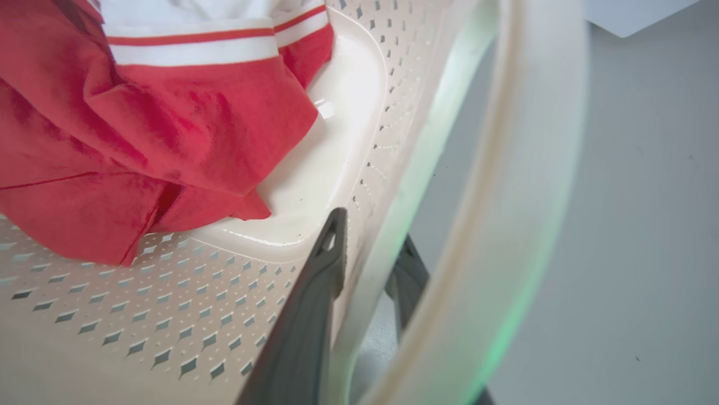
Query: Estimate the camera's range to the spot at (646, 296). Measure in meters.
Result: Close to 0.318 meters.
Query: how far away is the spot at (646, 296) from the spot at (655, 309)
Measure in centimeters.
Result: It's about 1.8 centimeters.
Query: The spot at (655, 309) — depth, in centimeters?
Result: 31.4 centimeters, roughly.
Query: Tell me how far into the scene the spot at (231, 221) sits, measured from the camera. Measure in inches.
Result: 9.3 inches.
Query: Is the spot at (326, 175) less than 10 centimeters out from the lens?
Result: nope
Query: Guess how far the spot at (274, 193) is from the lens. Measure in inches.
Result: Roughly 9.4 inches from the viewpoint.
